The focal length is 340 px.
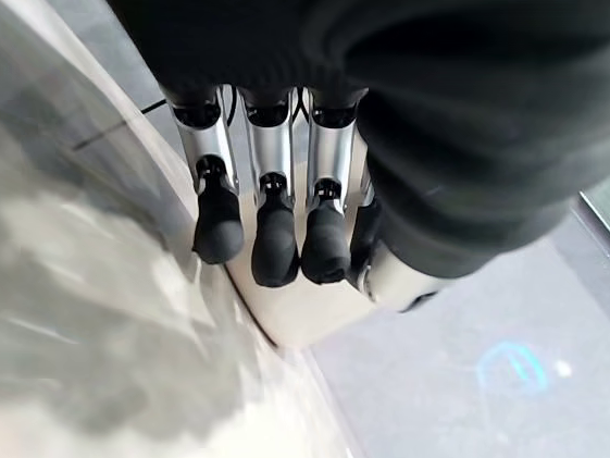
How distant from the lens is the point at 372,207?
0.372ft

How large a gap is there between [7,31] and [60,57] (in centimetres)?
3.1

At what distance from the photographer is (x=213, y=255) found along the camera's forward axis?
3.88 inches

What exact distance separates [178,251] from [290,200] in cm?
4.6

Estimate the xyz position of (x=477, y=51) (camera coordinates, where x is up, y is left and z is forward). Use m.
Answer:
(0.021, -0.020, 0.040)

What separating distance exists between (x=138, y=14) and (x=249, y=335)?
0.118 metres

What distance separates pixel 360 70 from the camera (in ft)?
0.162

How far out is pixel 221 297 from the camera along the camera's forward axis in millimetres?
141

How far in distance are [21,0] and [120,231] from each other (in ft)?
0.300

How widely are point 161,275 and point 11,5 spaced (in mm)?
90

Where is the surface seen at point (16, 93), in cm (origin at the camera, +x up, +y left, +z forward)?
(2.9, 6.2, 7.3)

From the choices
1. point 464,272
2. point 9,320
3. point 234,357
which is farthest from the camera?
point 234,357

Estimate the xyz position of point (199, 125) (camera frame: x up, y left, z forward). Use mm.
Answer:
(33, 34, 111)

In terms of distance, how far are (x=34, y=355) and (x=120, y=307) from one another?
23mm

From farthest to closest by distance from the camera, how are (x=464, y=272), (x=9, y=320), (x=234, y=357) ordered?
(x=234, y=357), (x=464, y=272), (x=9, y=320)

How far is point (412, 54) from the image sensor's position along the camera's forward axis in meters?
0.044

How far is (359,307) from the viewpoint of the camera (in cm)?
16.7

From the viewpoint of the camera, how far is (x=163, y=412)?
0.059 metres

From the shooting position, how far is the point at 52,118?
0.272ft

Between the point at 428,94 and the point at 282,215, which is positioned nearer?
the point at 428,94

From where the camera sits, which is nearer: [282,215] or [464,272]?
[464,272]

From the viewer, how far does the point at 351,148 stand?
108 millimetres

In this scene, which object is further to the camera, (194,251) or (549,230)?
(194,251)
